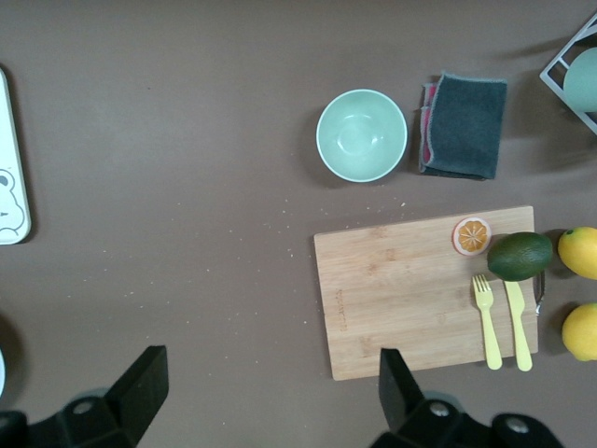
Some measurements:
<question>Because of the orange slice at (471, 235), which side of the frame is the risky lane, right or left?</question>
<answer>right</answer>
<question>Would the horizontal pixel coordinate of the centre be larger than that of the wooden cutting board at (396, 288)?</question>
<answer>no</answer>
